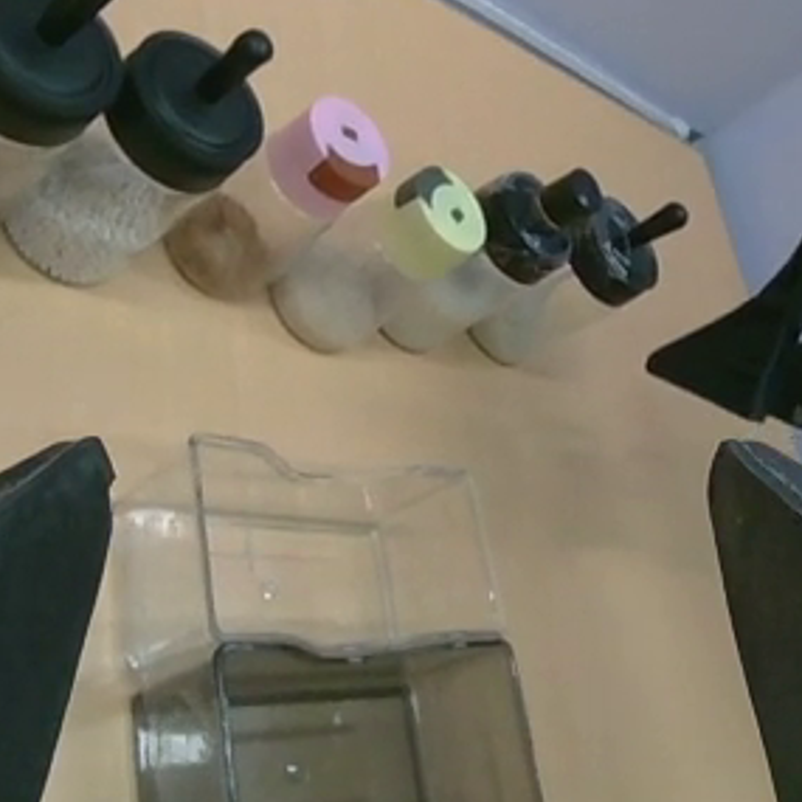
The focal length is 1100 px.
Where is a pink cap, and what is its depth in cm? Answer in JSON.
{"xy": [327, 156], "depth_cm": 48.0}
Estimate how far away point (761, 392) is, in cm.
55.1
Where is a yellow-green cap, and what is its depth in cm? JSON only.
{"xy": [434, 226], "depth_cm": 51.6}
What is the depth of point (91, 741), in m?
0.412
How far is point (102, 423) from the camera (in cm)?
47.1
